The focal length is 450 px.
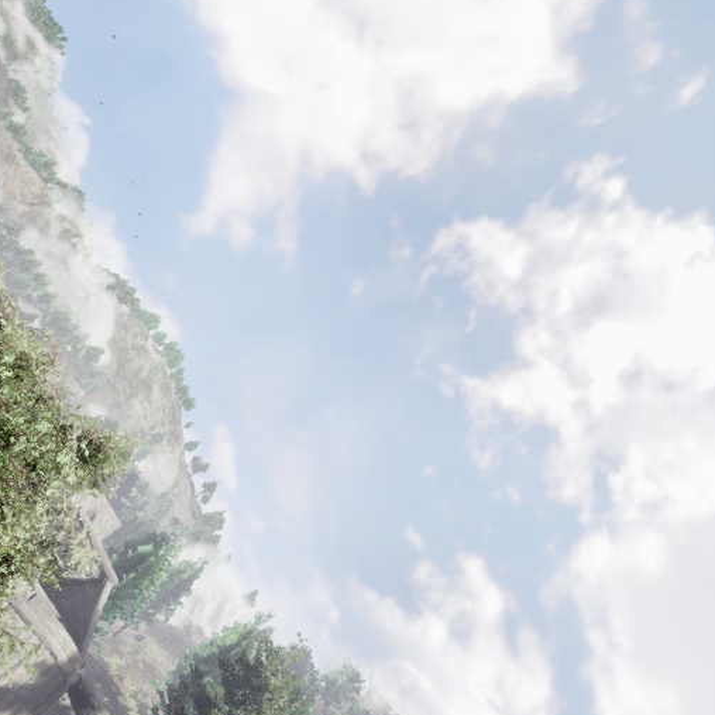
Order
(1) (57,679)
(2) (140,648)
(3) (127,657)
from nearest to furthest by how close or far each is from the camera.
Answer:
(1) (57,679)
(3) (127,657)
(2) (140,648)

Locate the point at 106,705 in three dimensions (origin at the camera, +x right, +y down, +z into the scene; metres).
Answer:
(-19.73, 27.39, 37.52)

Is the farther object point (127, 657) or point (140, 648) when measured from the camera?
point (140, 648)

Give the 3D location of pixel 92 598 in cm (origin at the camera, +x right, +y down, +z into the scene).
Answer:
(-1417, 1287, 2532)

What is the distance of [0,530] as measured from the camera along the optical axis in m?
5.85

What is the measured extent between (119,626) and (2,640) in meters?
55.0

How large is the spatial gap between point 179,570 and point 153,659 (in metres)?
16.0

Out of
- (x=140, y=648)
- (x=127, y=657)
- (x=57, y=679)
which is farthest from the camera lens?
(x=140, y=648)

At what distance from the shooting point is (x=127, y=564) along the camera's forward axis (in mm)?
33069

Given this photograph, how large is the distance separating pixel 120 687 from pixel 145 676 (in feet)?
40.8

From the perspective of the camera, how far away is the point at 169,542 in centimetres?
4313

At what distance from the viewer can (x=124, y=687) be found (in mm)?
44596

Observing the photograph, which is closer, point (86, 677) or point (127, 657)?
point (86, 677)

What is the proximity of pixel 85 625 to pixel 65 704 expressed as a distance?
38.1 ft

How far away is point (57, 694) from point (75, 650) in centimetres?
168

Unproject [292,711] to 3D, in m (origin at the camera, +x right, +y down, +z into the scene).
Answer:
(-4.08, 22.54, 29.91)

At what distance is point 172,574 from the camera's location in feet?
196

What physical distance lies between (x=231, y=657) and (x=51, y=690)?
1950cm

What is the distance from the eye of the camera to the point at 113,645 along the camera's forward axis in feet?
171

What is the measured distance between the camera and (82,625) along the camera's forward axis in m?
23.7

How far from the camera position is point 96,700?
2203cm

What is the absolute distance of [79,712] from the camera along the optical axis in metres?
21.7
